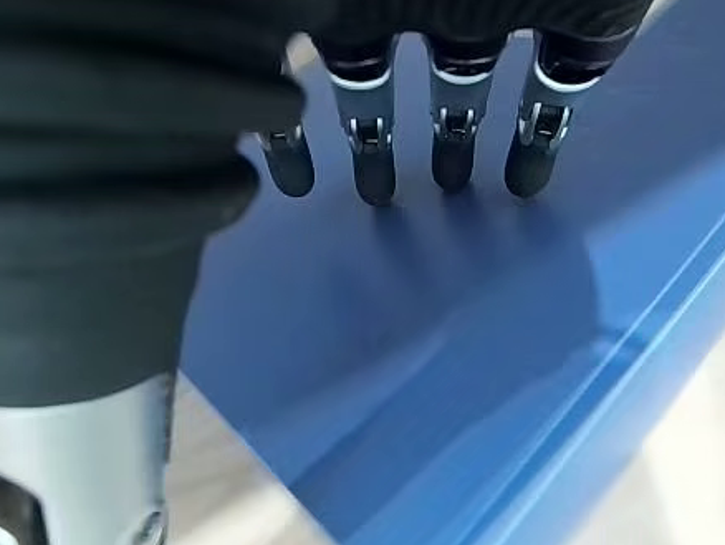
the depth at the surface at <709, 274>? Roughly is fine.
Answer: Around 11 cm.
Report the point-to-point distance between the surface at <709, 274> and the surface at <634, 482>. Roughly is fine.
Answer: Around 6 cm.
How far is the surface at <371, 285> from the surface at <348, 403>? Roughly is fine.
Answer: Around 4 cm.
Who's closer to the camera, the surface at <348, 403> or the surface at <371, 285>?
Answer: The surface at <348, 403>.
